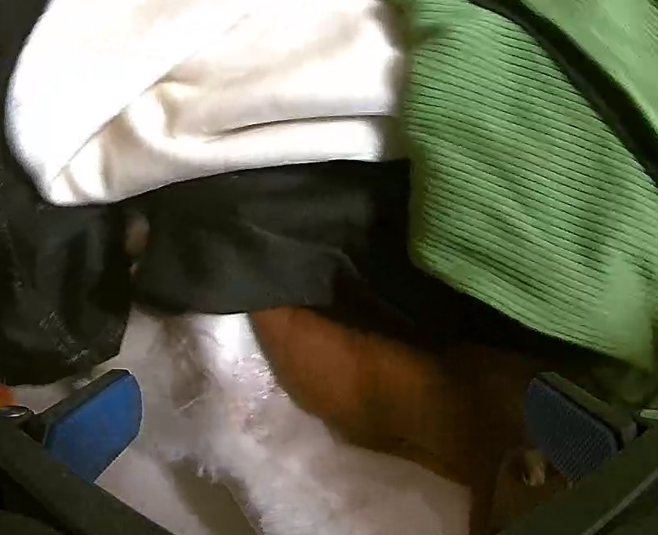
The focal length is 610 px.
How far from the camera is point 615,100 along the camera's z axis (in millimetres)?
166

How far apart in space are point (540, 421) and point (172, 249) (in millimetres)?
148

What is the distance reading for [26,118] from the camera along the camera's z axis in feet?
0.70

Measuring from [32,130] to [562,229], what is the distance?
196 millimetres

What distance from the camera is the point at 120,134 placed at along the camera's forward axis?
21.5 cm

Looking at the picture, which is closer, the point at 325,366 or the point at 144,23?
the point at 144,23

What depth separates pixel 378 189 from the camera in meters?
0.21

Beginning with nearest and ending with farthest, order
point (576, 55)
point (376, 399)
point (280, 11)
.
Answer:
point (576, 55) → point (280, 11) → point (376, 399)

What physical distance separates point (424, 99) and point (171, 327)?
178 millimetres

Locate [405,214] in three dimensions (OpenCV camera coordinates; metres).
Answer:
(0.027, -0.018, 0.211)

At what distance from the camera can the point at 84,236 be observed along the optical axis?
0.804 feet

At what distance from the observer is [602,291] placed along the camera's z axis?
180 mm

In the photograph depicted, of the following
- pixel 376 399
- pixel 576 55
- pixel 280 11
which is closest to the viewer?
pixel 576 55

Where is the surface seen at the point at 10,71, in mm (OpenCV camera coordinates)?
(-164, -98, 269)

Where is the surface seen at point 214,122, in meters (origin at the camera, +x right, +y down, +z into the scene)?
(-0.040, -0.050, 0.204)

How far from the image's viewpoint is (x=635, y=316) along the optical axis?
18.4 cm

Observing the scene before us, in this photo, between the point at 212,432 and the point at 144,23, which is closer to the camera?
the point at 144,23

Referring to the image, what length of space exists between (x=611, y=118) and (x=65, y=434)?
16.9 cm

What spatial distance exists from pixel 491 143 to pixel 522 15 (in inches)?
1.76

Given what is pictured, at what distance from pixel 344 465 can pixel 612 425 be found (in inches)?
7.10

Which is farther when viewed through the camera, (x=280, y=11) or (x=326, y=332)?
(x=326, y=332)

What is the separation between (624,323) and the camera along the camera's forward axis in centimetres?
18.4

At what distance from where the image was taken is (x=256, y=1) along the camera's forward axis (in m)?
0.20
